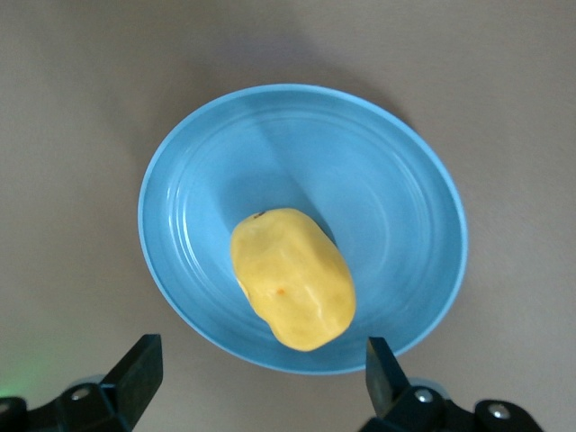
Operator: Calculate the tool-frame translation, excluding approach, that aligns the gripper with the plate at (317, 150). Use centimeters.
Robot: 2.6 cm right, 9.3 cm up
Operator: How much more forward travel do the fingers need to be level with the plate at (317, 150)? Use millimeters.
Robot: Approximately 43 mm
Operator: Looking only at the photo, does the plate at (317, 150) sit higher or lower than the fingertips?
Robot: Higher
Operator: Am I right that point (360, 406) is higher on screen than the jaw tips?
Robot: No
